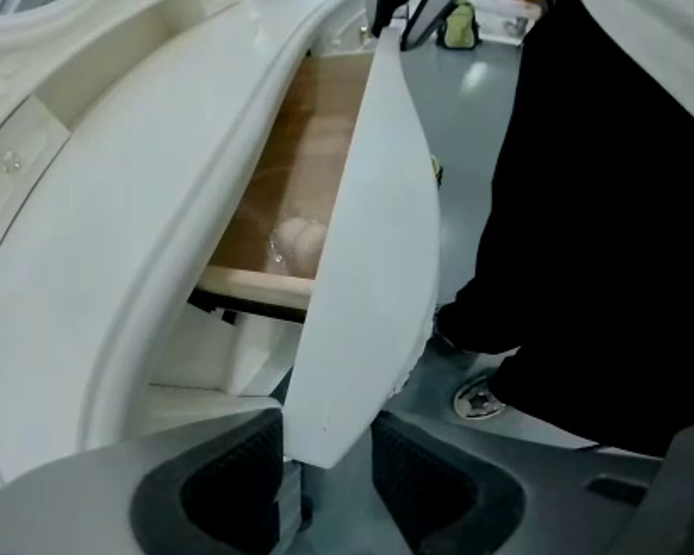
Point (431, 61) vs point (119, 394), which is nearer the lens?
Point (119, 394) is in front.
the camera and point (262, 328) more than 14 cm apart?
Yes.
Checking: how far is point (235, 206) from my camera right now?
12.0 cm from the camera.
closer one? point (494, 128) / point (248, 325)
Looks like point (248, 325).
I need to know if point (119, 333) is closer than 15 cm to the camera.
Yes.
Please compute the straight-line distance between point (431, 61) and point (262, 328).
Best guess: 227.9 cm.
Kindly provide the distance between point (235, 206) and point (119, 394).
It's about 10.0 cm.
